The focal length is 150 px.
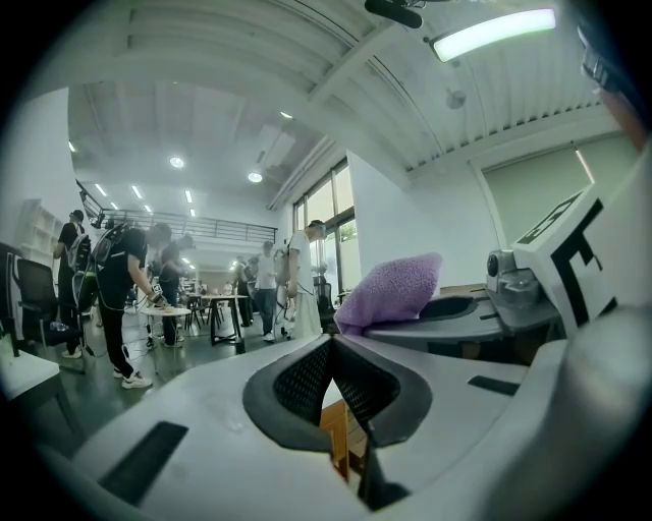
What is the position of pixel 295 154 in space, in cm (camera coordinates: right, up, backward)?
(-93.8, 318.8, -406.1)

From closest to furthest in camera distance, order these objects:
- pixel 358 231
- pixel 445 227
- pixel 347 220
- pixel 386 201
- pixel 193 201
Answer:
pixel 445 227 → pixel 386 201 → pixel 358 231 → pixel 347 220 → pixel 193 201

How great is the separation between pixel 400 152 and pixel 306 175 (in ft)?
11.679

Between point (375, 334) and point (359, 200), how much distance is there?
324.8cm

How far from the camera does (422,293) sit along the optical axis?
0.098 m

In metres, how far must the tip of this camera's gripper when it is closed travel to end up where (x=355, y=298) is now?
0.027

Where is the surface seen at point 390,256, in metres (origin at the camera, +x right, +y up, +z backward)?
(1.060, 0.042, -2.452)

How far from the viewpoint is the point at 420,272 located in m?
0.102

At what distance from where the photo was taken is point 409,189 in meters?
2.192

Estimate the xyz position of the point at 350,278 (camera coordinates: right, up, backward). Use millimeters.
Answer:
(551, -436, -3497)

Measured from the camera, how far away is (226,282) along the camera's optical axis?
4603 millimetres

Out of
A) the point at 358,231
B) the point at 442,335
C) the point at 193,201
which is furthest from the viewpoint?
the point at 193,201

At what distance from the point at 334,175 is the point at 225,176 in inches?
144.76

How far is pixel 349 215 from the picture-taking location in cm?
359.9

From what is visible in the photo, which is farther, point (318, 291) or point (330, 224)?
point (330, 224)

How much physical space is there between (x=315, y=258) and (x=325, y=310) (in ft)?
7.830

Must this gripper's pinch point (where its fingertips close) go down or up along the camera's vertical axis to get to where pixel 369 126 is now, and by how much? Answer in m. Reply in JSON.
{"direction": "up", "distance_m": 1.557}

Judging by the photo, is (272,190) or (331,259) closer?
(331,259)

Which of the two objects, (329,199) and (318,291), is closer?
(318,291)

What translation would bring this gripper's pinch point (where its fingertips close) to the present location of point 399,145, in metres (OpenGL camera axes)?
(0.947, 1.561, -1.520)

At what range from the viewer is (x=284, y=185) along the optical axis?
5.074 metres

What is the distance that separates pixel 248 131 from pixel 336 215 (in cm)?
325.9

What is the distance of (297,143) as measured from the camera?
3711 mm

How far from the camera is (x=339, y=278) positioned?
147.42 inches

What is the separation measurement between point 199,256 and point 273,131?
14.955 ft

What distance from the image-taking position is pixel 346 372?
86 mm

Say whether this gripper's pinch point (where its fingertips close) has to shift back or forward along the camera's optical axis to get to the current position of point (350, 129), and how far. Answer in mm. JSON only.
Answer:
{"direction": "forward", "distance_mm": 1207}
